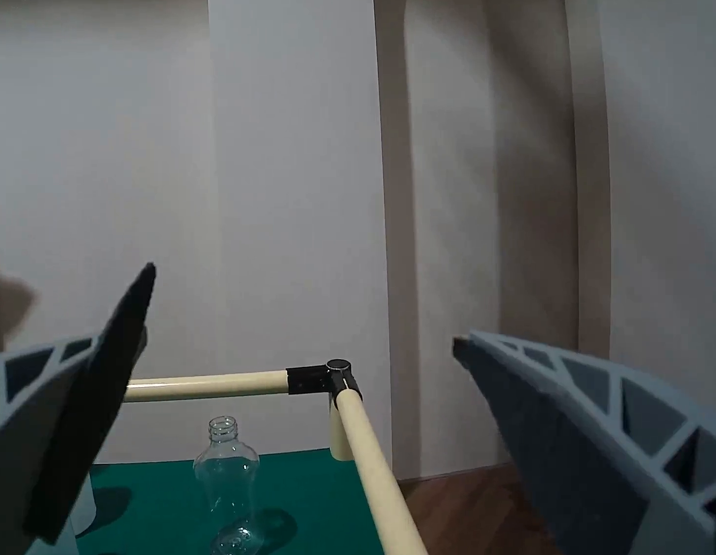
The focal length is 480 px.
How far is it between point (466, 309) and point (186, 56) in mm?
1306

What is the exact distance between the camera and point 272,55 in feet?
4.258

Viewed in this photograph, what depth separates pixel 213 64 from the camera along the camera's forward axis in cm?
126.7

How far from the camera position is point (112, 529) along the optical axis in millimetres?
484

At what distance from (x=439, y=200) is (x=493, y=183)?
0.212m

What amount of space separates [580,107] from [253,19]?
1.191 m

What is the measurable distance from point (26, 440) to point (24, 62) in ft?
5.727

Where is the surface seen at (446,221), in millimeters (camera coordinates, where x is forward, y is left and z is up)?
(1707, -317, 189)

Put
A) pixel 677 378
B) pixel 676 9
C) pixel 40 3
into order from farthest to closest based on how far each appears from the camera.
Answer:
pixel 677 378 > pixel 676 9 > pixel 40 3

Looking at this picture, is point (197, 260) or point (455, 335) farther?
point (455, 335)

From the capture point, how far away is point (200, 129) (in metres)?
1.460

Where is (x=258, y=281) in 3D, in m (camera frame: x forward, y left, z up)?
(1.413, 0.289, -0.021)

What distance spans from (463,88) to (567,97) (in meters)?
0.413

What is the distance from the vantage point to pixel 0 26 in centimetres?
125.7

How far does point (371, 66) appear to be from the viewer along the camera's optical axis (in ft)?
4.478

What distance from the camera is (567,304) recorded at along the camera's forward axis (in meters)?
1.864

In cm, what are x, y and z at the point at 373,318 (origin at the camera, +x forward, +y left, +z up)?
(151.0, -5.1, -13.2)

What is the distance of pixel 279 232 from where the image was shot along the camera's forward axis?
1.399m

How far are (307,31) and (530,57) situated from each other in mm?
865

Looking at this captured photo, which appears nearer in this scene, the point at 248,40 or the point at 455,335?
the point at 248,40

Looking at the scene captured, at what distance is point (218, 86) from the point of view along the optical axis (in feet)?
4.203

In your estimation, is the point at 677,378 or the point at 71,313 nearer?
the point at 71,313

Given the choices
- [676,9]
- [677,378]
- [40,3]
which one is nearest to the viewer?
[40,3]
